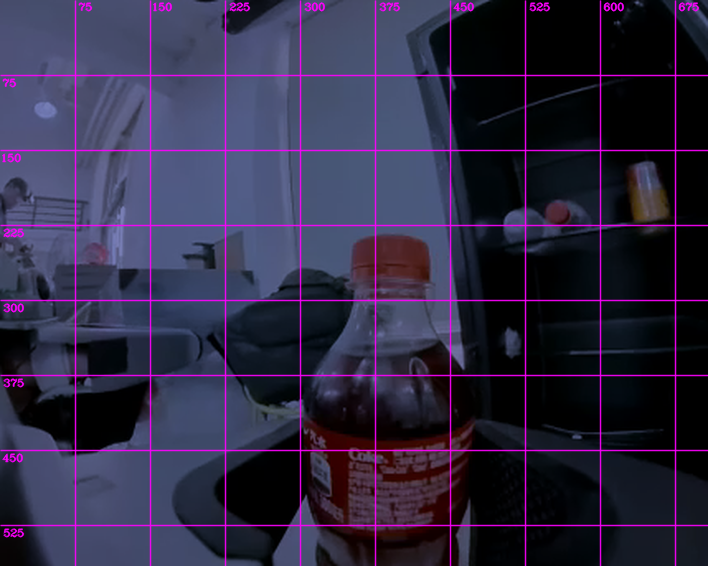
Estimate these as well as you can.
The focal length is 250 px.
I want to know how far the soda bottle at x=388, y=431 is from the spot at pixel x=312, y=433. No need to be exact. about 25 mm
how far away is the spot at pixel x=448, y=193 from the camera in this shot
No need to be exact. about 282 mm
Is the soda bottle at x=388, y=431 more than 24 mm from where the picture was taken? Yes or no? yes
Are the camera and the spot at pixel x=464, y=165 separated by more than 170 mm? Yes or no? yes
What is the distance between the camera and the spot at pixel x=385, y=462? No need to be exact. about 56 mm
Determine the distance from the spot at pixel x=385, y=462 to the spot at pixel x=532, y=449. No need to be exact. about 42 mm
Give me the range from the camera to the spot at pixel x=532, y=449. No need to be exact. about 50 mm
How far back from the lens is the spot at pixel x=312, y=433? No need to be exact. about 68 mm
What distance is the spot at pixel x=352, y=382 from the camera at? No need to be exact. about 66 mm
